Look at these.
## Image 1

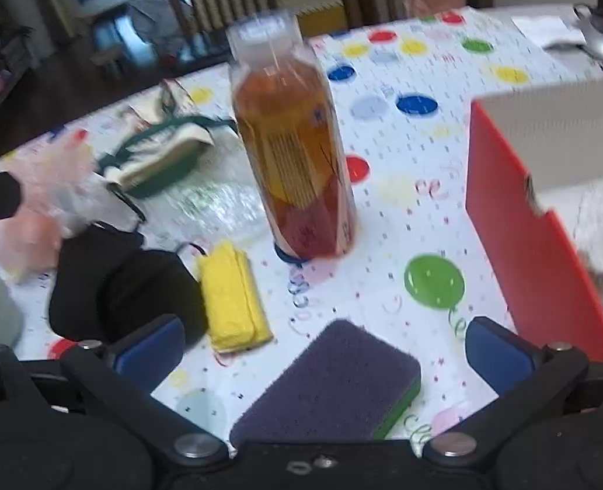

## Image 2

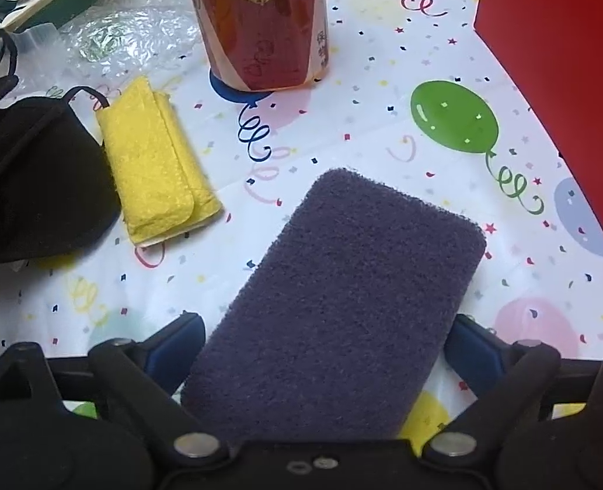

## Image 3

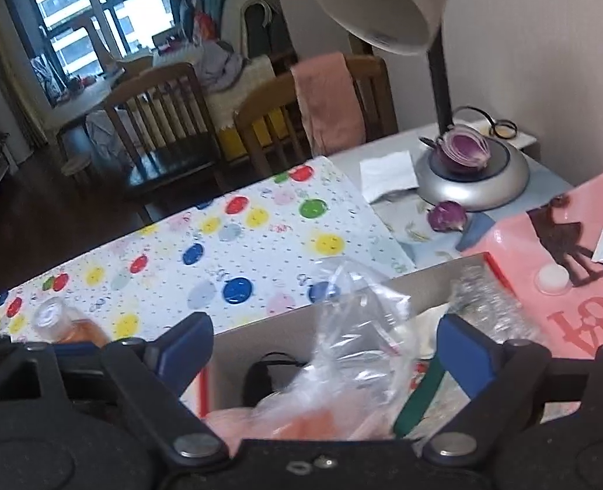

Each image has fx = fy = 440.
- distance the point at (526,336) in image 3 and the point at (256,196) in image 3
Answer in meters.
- 0.512 metres.
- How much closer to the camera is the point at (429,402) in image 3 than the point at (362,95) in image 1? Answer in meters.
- 0.208 metres.
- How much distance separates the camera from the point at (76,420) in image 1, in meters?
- 0.065 metres.
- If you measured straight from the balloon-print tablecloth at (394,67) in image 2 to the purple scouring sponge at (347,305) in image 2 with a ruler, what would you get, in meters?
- 0.146 metres.
